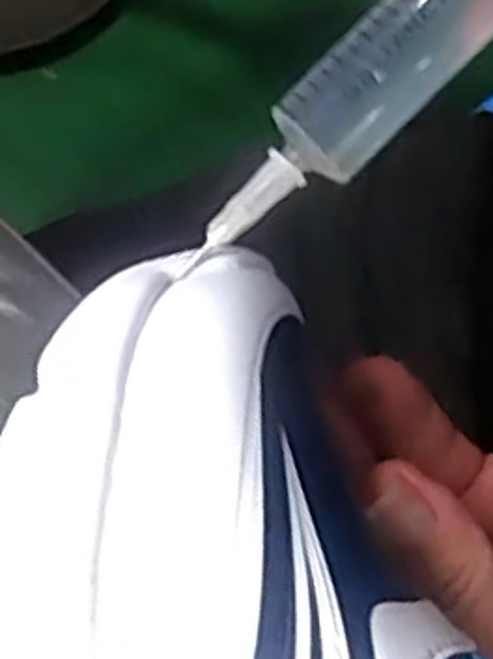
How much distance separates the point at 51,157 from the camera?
119.9 centimetres

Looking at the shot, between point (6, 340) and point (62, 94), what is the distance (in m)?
0.954

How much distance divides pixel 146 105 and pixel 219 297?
1.105 m

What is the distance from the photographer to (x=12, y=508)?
161 millimetres

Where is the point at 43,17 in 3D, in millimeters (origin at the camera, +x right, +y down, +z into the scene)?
(-226, -350, 1214)

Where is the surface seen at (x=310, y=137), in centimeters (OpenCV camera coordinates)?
(1.0, -3.0, 16.9)

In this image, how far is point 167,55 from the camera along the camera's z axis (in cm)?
126.1

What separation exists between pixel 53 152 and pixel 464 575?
1.057 metres

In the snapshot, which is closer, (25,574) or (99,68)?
(25,574)

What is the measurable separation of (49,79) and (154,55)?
0.126 metres

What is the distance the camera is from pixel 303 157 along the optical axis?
17.4 cm

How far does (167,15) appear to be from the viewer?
1.267 meters

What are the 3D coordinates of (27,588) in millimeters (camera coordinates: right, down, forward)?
(-30, 35, 158)

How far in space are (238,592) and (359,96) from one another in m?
0.076

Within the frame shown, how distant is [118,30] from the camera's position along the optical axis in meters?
1.244

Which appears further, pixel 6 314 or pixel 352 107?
pixel 6 314

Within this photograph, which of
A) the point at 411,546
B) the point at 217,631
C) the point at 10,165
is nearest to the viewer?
the point at 217,631

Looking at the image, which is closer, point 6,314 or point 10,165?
point 6,314

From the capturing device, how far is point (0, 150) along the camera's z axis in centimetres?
118.1

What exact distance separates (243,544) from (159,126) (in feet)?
3.687

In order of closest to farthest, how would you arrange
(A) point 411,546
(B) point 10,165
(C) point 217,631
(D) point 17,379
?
(C) point 217,631 < (A) point 411,546 < (D) point 17,379 < (B) point 10,165

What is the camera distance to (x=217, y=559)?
155 millimetres

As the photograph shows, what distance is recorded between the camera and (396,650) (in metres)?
0.161
